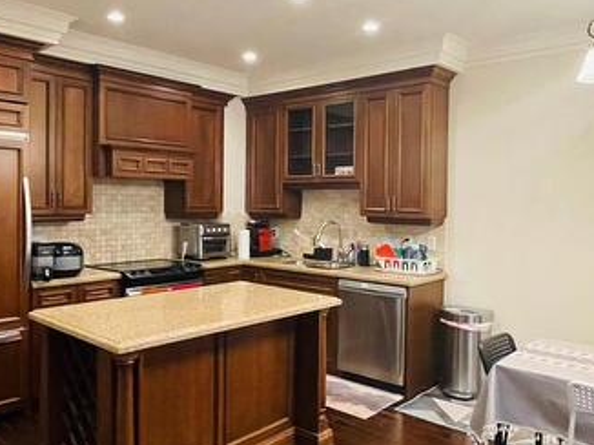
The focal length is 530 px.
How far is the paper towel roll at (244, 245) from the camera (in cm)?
530.5
